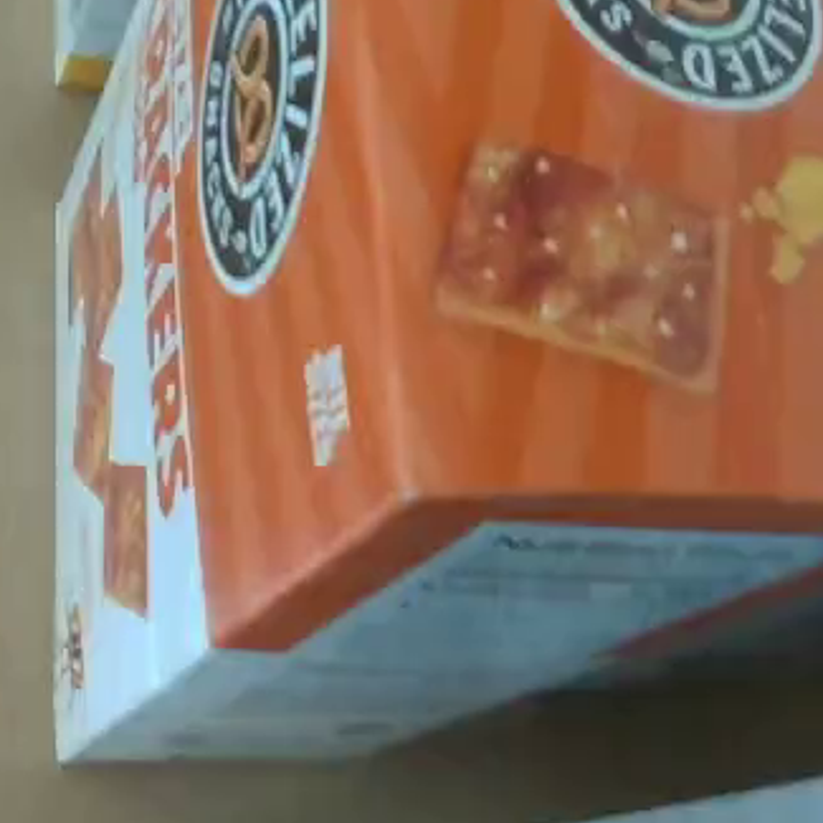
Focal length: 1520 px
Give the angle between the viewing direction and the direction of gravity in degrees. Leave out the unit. 27
